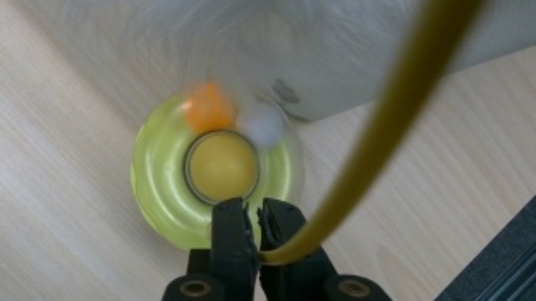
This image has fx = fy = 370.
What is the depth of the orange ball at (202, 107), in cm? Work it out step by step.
Actual size ~ 2.3 cm
Edges: (185, 111), (230, 103)
Size in pixels = sqrt((230 - 185)**2 + (111 - 103)**2) = 46 px
Depth = focal length * actual size / size in pixels = 370 * 2.3 / 46 = 18.5 cm
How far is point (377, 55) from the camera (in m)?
0.140
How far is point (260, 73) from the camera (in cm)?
22.2
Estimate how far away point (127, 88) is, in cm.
22.3
